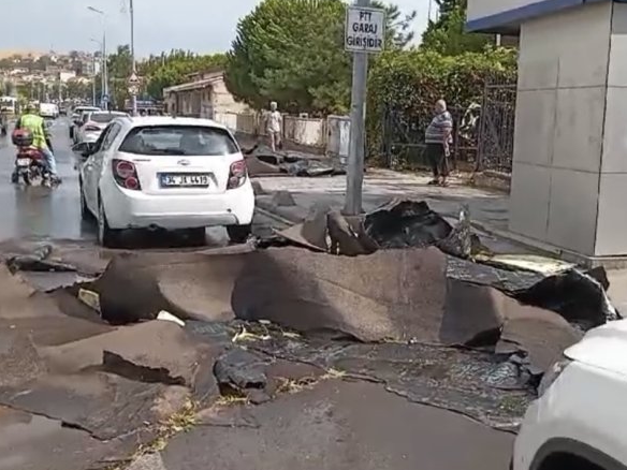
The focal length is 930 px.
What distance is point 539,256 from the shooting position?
1061 centimetres

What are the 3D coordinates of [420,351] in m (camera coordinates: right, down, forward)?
(0.78, 0.85, 6.79)

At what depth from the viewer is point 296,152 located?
32.4 metres

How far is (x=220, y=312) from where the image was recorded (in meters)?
7.44

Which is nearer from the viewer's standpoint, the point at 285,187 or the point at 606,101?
the point at 606,101

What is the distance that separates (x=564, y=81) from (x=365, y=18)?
2.82 metres

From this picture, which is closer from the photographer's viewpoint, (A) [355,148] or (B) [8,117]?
(A) [355,148]

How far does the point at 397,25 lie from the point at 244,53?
10.0 m

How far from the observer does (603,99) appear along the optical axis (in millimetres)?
10391

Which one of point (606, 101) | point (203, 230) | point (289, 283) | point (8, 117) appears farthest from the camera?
point (8, 117)

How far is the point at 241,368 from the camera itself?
619 centimetres

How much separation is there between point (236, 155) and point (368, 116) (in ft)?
44.9

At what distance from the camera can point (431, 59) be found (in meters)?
24.2

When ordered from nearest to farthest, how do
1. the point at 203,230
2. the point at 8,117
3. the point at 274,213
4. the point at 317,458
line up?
the point at 317,458
the point at 203,230
the point at 274,213
the point at 8,117

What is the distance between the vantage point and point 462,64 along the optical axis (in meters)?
23.8

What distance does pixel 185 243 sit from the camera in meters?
12.1

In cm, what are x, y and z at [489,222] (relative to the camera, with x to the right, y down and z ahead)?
(260, -18, 1385)

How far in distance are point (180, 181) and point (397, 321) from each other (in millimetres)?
4957

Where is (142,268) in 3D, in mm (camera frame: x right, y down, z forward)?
(-1365, 270, 7397)

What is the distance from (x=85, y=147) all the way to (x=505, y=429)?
33.7 feet

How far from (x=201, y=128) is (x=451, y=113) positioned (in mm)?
13347

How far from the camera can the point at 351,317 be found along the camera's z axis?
23.1 feet

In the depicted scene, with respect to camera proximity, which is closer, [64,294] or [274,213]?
[64,294]
